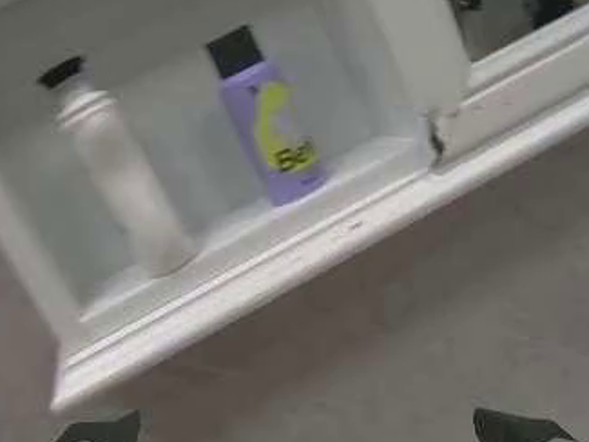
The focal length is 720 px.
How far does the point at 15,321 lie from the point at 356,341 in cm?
13.0

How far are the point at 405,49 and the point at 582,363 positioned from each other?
165mm

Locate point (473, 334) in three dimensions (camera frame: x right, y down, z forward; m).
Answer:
(0.074, 0.047, 0.295)

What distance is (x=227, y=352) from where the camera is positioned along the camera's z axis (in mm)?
273

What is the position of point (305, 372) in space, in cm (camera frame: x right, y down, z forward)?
(0.4, 6.0, 28.1)

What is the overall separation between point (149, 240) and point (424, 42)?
10.9 cm

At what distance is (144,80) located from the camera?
259 millimetres

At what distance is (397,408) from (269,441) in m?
0.055

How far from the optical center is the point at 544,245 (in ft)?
0.973

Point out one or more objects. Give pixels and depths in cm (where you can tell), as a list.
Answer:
- purple bottle (269, 124)
- slim white bottle (115, 178): 22.4 cm

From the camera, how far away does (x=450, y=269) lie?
0.288 m

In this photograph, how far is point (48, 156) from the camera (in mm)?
253

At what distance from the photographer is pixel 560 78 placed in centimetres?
25.0

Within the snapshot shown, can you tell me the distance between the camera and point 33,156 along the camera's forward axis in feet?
0.826

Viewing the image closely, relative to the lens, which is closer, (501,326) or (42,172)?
(42,172)

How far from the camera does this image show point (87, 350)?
225 millimetres
